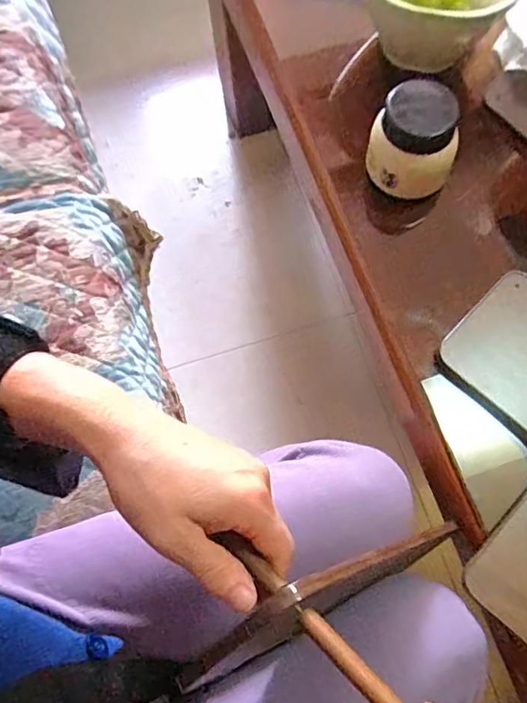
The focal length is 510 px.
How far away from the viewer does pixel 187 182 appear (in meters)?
1.176

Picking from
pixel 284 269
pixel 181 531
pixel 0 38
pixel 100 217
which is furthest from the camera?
pixel 284 269

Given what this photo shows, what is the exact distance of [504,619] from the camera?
361 mm

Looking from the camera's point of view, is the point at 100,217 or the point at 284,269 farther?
the point at 284,269

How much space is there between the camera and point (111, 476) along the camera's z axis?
0.834ft

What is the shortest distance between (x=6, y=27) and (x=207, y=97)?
52.6 centimetres

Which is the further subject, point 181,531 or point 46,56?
point 46,56

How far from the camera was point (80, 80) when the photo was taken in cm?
126.1

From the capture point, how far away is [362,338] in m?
0.958

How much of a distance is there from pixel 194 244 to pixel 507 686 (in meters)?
0.925

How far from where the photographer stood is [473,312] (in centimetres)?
47.4

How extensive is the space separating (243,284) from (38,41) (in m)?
0.444

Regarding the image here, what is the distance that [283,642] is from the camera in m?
0.377

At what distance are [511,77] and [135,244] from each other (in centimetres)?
48.8

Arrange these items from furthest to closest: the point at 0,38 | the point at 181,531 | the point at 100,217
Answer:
1. the point at 0,38
2. the point at 100,217
3. the point at 181,531

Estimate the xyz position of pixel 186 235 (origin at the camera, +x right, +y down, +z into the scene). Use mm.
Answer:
(-146, -209, 1106)

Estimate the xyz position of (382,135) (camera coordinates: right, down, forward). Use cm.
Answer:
(11.2, -18.8, 51.9)

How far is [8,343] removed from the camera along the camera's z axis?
27.8cm

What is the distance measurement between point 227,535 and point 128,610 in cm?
16.4

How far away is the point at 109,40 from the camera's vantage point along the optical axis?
1.323 metres

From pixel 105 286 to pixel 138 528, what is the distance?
1.357 ft

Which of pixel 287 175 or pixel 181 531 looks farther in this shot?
pixel 287 175

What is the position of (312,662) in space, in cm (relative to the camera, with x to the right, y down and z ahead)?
(3.8, 24.6, 35.9)
